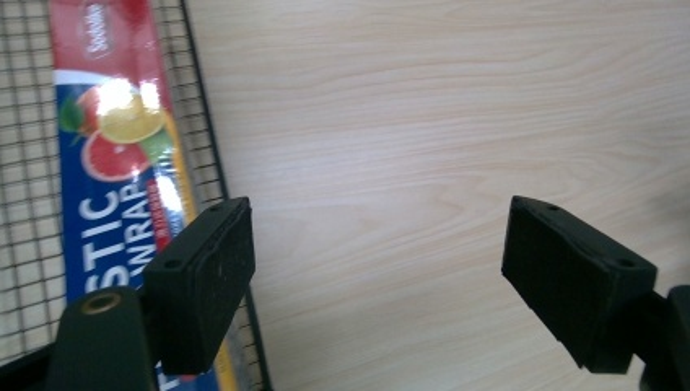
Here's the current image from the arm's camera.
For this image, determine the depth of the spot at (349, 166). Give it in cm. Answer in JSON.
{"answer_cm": 28.1}
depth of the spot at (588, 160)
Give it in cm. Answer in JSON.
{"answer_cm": 33.9}
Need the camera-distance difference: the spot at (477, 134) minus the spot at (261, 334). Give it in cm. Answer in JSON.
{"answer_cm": 7.7}
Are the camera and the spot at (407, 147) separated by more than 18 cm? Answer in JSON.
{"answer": true}
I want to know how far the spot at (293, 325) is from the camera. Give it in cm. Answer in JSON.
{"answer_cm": 24.7}
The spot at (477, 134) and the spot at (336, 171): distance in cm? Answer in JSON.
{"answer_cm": 13.6}
